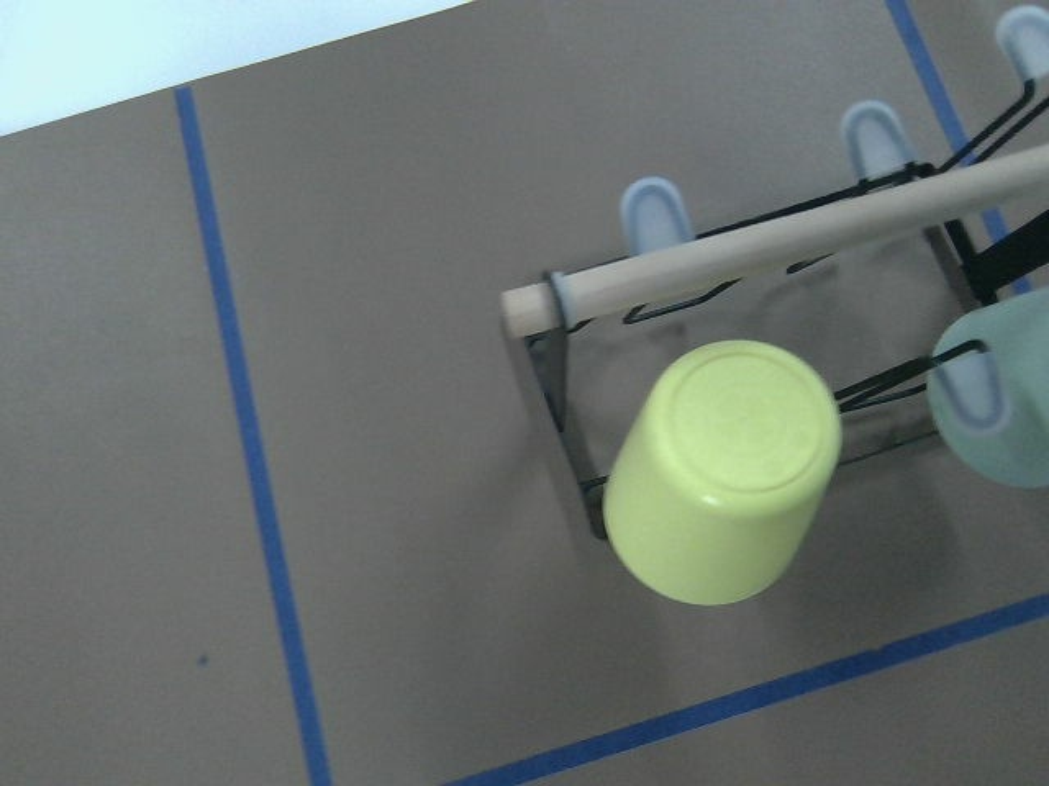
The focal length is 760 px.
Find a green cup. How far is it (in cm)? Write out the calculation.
Pixel: (726, 462)
Opposite edges: (633, 427), (812, 517)
Size in pixels = sqrt((812 - 633)^2 + (517 - 427)^2) = 200 px
Actual size: about 5.9 cm
Depth = focal length * actual size / size in pixels = 760 * 5.9 / 200 = 22.4 cm
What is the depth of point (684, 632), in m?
0.368
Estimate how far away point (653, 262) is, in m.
0.216
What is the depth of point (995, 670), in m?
0.360
